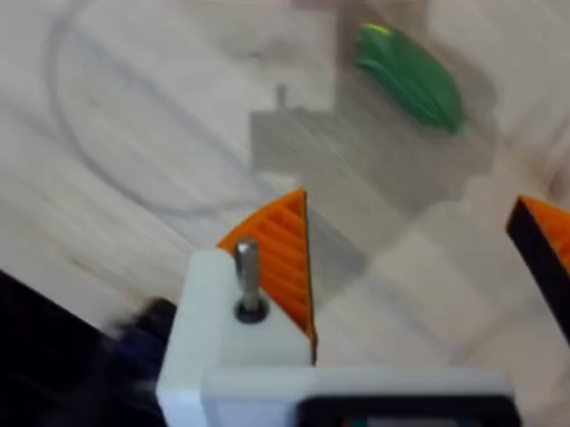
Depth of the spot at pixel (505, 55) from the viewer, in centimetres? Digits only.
30.9
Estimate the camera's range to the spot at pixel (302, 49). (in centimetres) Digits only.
31.4
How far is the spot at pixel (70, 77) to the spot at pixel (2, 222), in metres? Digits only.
0.134
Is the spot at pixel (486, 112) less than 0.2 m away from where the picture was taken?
no
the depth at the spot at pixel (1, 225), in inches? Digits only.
14.4
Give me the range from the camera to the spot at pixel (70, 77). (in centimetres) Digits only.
32.8
